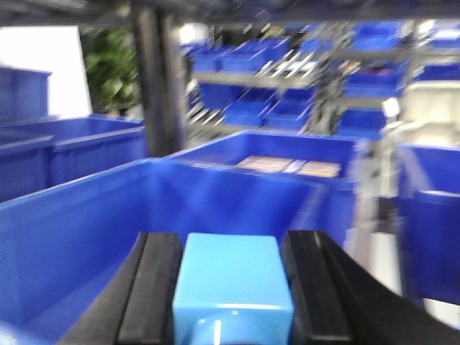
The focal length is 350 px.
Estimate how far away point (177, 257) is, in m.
0.10
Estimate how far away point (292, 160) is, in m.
1.03
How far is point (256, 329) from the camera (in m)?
0.08
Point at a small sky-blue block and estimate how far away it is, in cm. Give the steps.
Position in the image: (231, 281)
Edge pixels: (175, 289), (288, 289)
Apparent size = 288 − 175 = 113 px
Physical size ≈ 2.8 cm
Depth = focal length × physical size ÷ apparent size = 350 × 2.8 ÷ 113 = 8.7 cm
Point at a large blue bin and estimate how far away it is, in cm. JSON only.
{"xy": [108, 238], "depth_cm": 56.8}
